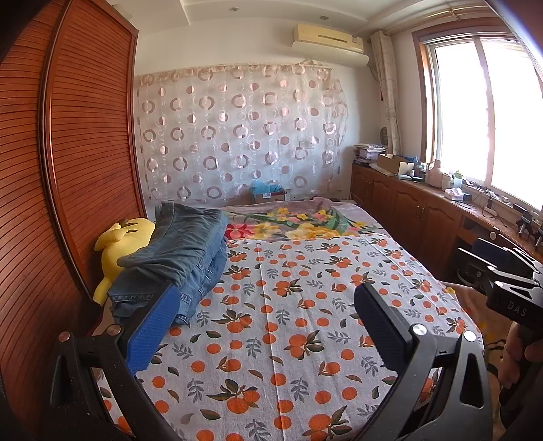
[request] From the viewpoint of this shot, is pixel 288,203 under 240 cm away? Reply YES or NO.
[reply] YES.
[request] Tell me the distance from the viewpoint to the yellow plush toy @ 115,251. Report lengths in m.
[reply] Around 0.627 m.
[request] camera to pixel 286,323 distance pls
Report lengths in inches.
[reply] Around 12.7 in.
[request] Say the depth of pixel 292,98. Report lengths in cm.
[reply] Around 185.8 cm.
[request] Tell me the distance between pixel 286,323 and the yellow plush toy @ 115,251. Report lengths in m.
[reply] Around 0.668 m.
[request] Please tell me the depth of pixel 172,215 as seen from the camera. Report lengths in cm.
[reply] Around 41.8 cm.
